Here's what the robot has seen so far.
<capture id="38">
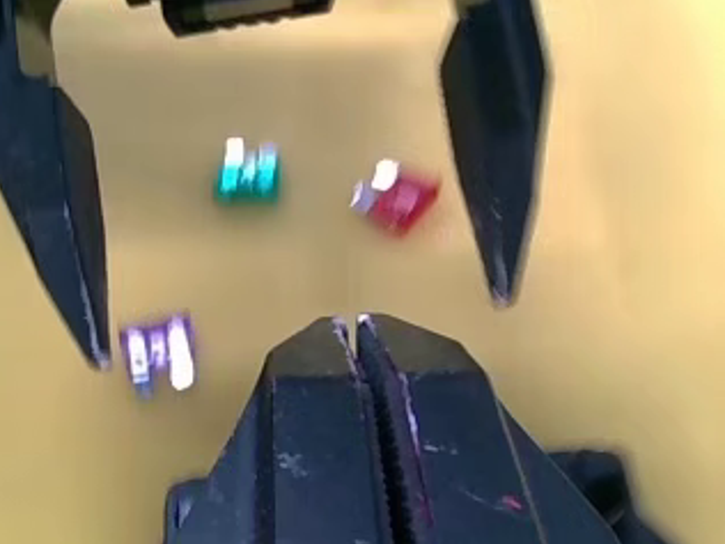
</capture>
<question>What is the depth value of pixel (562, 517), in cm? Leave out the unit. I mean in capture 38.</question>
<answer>7</answer>
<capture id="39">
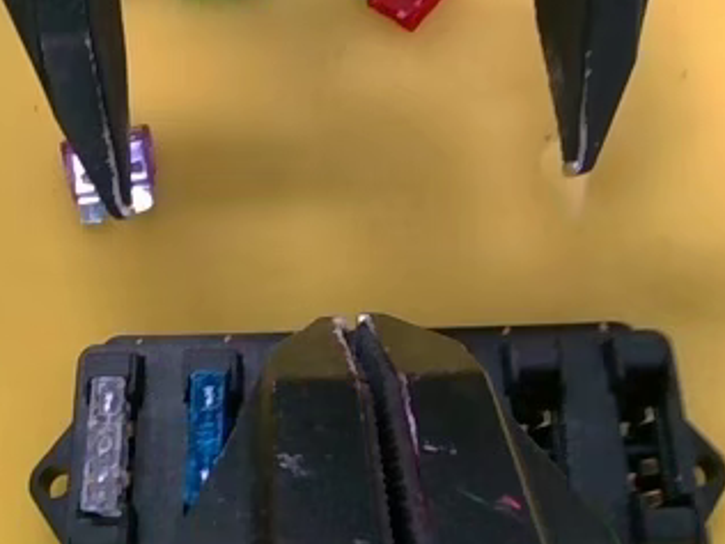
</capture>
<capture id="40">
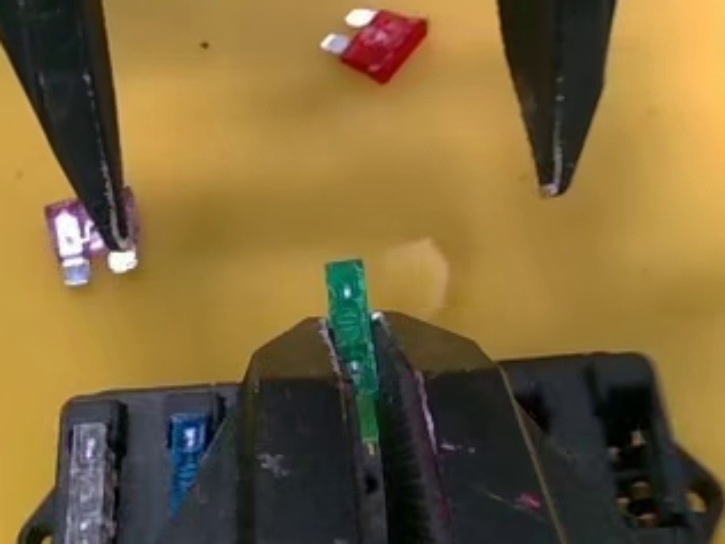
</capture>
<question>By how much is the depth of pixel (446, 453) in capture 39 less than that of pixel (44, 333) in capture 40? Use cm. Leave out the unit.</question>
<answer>10</answer>
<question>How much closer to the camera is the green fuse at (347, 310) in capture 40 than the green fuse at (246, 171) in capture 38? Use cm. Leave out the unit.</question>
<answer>15</answer>
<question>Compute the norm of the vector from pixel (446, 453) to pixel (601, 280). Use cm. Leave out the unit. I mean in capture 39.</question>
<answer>11</answer>
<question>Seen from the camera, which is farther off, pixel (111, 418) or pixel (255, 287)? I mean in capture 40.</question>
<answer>pixel (255, 287)</answer>
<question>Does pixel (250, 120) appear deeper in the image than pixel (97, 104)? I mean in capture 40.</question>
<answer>yes</answer>
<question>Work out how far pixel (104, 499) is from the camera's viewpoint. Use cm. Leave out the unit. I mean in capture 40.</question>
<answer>12</answer>
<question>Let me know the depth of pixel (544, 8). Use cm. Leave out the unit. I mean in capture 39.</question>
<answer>16</answer>
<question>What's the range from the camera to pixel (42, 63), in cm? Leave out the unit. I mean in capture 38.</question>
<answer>16</answer>
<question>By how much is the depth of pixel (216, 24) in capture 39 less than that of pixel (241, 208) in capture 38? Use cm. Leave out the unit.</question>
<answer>6</answer>
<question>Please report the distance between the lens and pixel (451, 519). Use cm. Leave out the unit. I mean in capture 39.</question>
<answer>6</answer>
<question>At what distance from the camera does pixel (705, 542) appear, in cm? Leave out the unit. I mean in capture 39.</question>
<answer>13</answer>
